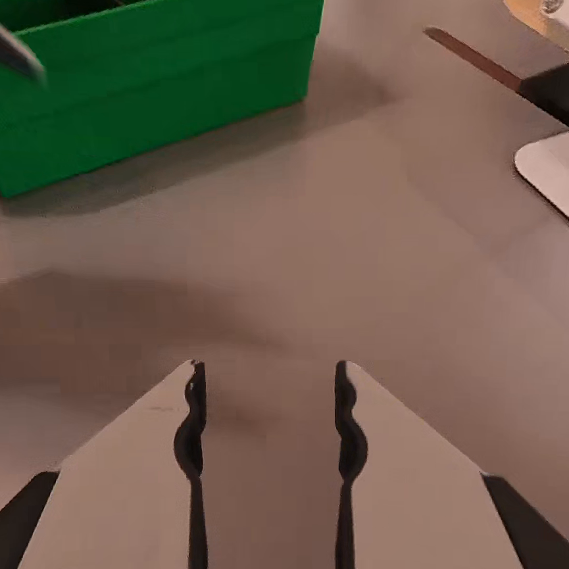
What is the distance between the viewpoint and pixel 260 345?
320 millimetres

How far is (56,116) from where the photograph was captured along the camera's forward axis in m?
0.388

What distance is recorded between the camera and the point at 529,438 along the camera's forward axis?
11.00 inches

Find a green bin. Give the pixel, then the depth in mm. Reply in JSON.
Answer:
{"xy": [133, 72], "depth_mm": 401}

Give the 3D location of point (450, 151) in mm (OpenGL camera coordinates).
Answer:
(133, 94, -468)

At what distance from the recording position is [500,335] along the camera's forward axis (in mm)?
331

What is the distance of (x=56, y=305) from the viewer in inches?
13.26

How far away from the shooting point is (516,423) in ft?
0.937

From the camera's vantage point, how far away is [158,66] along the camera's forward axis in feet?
1.340

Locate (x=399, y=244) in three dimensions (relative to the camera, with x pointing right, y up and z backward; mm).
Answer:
(80, 20, -388)

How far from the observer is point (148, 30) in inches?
15.29
